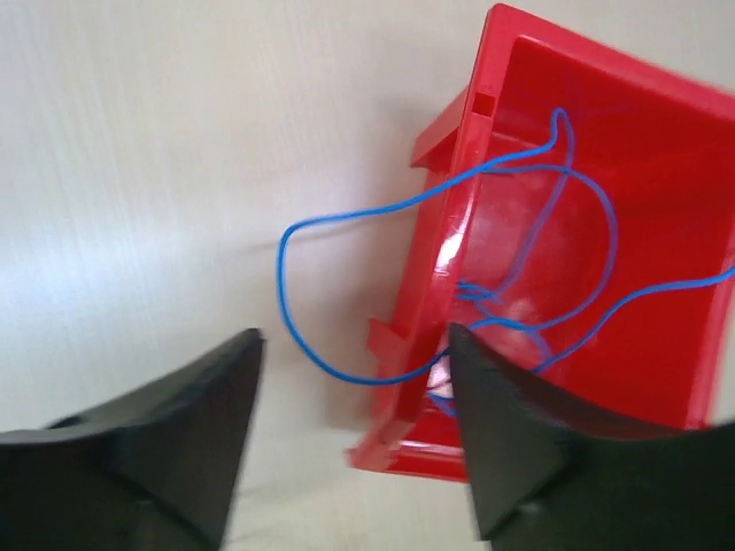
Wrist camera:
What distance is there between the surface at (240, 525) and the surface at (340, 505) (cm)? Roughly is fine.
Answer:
5 centimetres
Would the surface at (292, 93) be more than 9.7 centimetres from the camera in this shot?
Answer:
yep
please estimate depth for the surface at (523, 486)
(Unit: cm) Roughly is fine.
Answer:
8 centimetres
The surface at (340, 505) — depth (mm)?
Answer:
226 millimetres
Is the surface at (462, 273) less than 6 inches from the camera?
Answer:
nope
